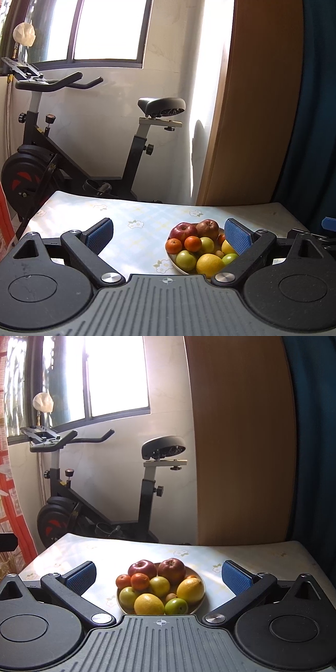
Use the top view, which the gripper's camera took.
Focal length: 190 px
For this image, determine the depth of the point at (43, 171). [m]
Approximately 0.86 metres.
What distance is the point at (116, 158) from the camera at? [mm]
The point at (116, 158) sits about 1218 millimetres away.
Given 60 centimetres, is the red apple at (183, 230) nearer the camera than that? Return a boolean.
true
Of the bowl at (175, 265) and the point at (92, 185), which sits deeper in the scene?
The farther one is the point at (92, 185).
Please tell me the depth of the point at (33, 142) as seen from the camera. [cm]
It's 82 centimetres away.
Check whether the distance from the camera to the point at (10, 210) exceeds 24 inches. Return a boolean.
true
